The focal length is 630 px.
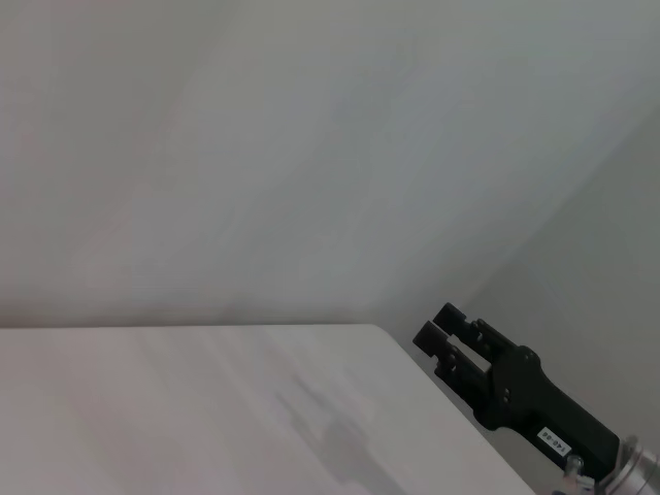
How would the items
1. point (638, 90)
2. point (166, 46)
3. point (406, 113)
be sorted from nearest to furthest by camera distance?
point (166, 46) < point (406, 113) < point (638, 90)

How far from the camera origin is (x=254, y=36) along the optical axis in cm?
35.6

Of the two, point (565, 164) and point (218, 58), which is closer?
point (218, 58)

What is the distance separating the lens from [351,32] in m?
0.404

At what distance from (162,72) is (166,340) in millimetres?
205

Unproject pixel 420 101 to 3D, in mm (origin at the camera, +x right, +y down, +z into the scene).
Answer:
(78, -120, 508)

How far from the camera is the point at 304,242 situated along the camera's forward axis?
21.58 inches

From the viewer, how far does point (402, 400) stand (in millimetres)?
653

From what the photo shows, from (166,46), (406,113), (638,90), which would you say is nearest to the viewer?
(166,46)

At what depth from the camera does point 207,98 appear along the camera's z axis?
1.201 ft

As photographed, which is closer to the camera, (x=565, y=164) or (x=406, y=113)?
(x=406, y=113)

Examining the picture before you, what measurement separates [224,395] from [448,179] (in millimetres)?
319

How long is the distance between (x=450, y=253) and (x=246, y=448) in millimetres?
432

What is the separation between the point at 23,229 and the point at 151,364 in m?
0.129

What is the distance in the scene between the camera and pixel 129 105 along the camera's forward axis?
335 mm

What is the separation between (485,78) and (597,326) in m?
0.438

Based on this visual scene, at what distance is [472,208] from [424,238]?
7.4cm

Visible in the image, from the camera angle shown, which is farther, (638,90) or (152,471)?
(638,90)

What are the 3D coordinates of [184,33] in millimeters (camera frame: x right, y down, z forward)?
(-71, -112, 325)

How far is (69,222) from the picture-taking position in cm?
36.5

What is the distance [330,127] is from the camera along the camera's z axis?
0.458 m

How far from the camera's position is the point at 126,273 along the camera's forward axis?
0.428 metres

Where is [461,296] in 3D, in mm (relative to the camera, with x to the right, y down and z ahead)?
(202, 68, 918)
